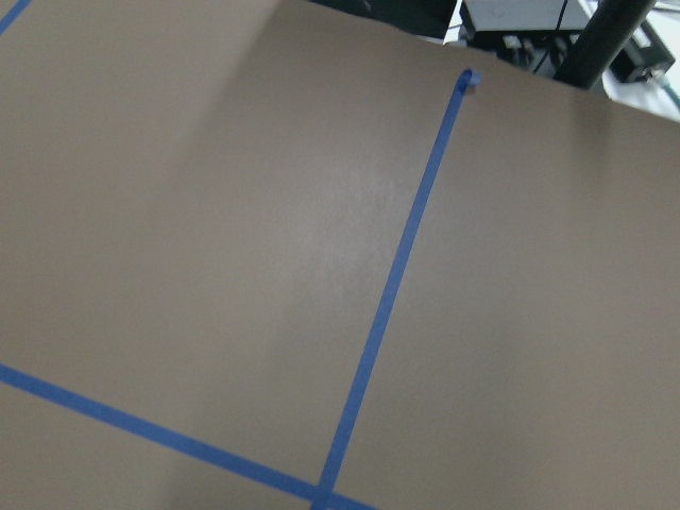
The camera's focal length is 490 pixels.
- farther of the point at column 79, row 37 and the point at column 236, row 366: point at column 79, row 37
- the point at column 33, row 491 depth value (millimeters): 299
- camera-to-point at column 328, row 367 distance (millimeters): 336
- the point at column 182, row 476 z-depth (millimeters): 307
